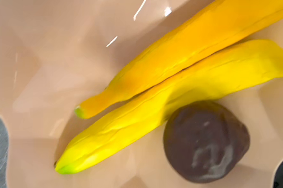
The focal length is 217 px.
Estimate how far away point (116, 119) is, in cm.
17.6
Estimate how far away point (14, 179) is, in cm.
16.4
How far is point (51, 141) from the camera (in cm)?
18.5
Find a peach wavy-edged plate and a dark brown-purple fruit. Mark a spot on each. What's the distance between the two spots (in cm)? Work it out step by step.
Peach wavy-edged plate: pixel (61, 2), depth: about 16.2 cm
Dark brown-purple fruit: pixel (205, 142), depth: about 14.7 cm
Difference in the image plane: about 14.0 cm
Depth difference = 16.2 - 14.7 = 1.5 cm
Total distance = sqrt(difference in the image plane^2 + depth difference^2) = sqrt(14.0^2 + 1.5^2) = 14.1 cm
